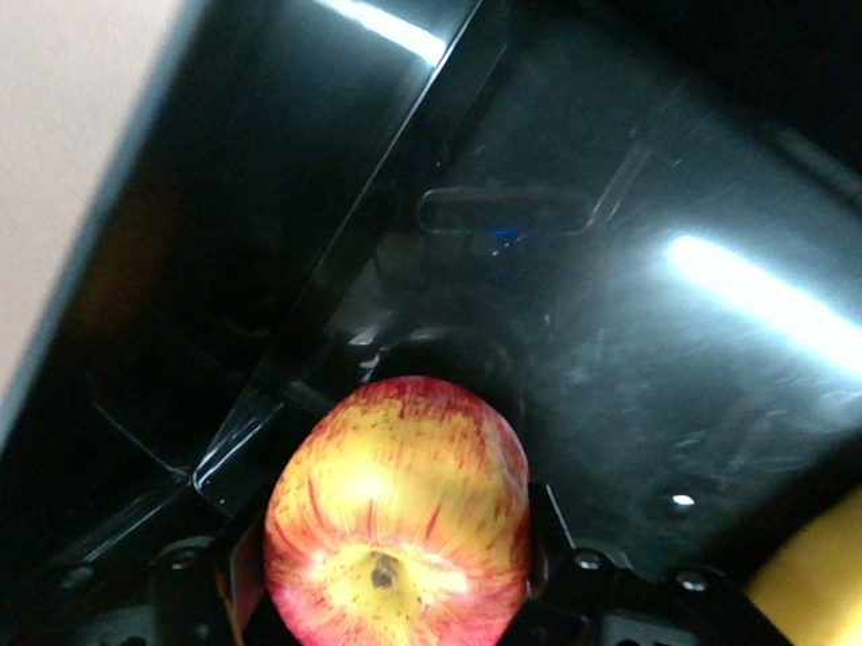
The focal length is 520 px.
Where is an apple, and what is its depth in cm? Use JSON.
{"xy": [396, 530], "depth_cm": 11.8}
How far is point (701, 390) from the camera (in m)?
0.17
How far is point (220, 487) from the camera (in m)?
0.20
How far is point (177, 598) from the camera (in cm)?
9.9
